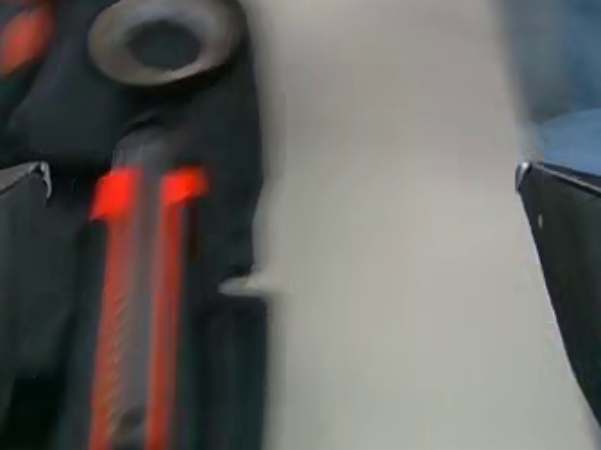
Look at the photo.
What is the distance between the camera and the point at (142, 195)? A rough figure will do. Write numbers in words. twenty-one centimetres
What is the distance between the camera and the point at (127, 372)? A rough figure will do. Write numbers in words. eighteen centimetres
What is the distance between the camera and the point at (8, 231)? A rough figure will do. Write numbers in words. nine centimetres
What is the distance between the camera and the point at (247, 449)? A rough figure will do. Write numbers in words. seventeen centimetres
